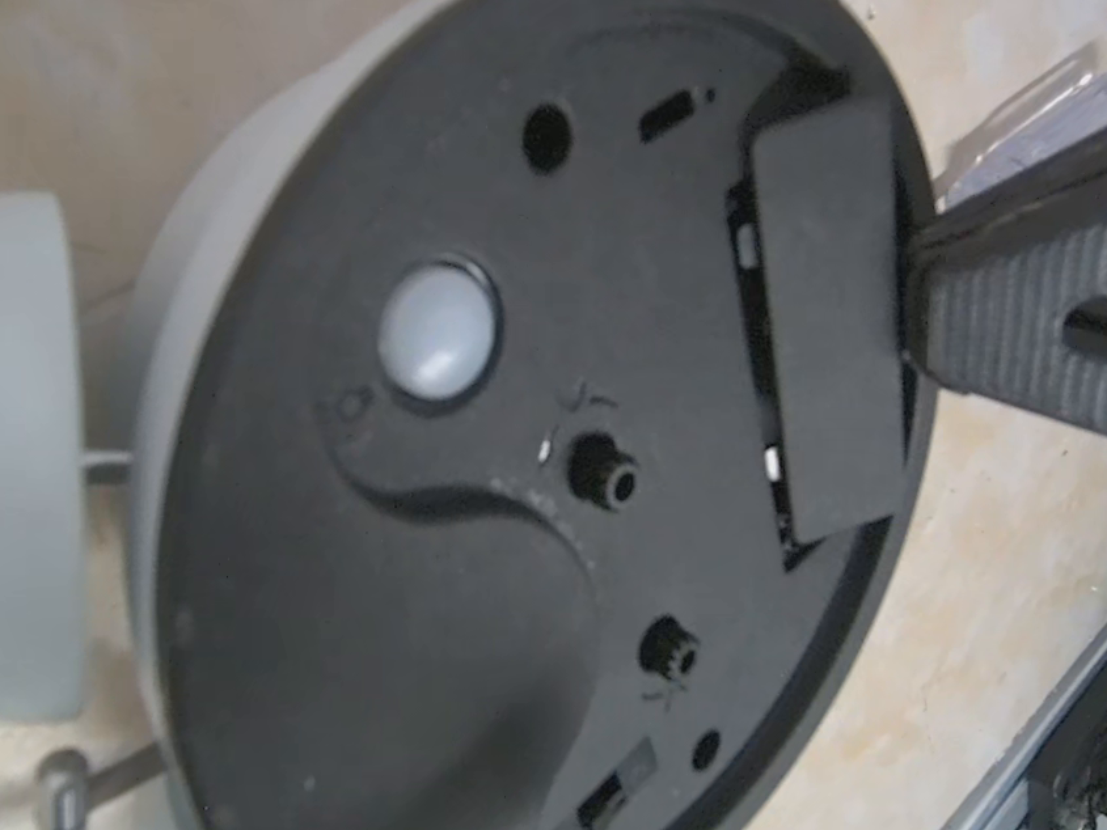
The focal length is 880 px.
Question: What's the depth to the rectangular black cover?
[1] 7cm
[2] 10cm
[3] 5cm
Answer: 2

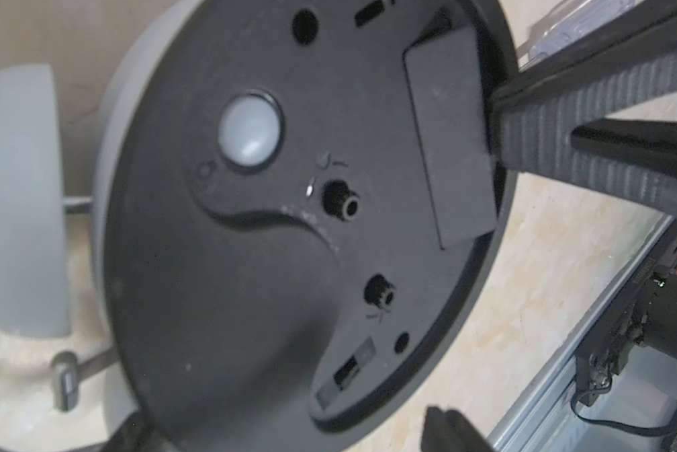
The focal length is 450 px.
Question: What's the depth to the rectangular battery cover?
[1] 10cm
[2] 6cm
[3] 16cm
Answer: 1

